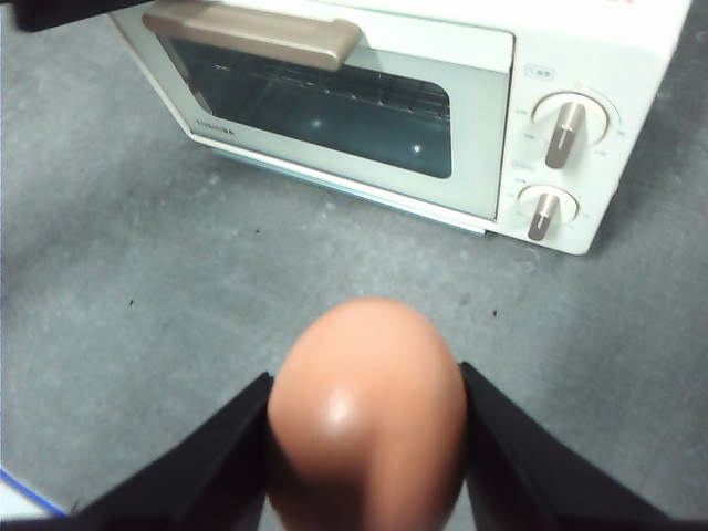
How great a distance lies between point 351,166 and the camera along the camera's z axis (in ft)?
1.29

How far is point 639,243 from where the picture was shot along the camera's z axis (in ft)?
1.24

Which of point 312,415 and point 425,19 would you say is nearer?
point 312,415

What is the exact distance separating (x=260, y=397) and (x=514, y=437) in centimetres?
5.1

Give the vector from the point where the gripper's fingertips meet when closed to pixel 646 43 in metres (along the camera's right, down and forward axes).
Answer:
(0.115, -0.120, 0.081)

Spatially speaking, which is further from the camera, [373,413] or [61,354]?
[61,354]

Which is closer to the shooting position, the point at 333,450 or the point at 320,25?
the point at 333,450

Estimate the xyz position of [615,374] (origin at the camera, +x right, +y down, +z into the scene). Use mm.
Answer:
(170, 75, 338)

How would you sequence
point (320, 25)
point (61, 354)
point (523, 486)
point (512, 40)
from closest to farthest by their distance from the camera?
point (523, 486)
point (512, 40)
point (320, 25)
point (61, 354)

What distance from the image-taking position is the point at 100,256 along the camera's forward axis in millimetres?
462

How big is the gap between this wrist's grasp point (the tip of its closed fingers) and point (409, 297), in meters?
0.27

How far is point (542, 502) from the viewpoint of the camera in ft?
0.23

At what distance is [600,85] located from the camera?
0.23 m

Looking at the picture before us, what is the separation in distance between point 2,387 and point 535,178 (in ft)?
1.46

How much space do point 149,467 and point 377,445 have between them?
36mm

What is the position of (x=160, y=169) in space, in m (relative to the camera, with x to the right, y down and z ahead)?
(-0.202, -0.094, 0.501)

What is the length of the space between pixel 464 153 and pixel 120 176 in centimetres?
36.3

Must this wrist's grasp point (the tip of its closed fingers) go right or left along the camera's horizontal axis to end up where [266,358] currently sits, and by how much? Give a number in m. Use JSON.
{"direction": "left", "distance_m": 0.076}

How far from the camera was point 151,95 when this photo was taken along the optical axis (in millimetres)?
557

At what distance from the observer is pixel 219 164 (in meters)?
0.49

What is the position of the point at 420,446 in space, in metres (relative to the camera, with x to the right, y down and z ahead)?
(0.010, 0.031, 0.084)

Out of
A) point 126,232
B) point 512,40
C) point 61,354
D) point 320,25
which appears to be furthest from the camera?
point 126,232

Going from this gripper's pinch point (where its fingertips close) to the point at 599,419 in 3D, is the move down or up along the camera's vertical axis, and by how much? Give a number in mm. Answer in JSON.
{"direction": "down", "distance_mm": 72}

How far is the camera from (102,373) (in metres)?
0.40

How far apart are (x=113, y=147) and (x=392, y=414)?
539 millimetres

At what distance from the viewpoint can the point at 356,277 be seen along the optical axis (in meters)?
0.41

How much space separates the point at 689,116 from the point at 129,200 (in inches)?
20.15
